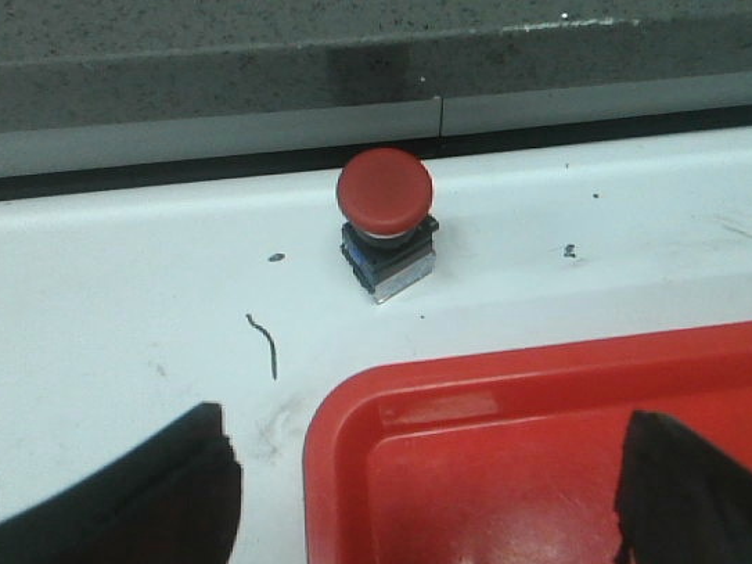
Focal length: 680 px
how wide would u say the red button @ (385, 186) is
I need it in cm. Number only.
3.7
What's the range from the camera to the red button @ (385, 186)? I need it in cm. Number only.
26.6
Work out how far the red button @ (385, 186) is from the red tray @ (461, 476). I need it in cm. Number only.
12.8
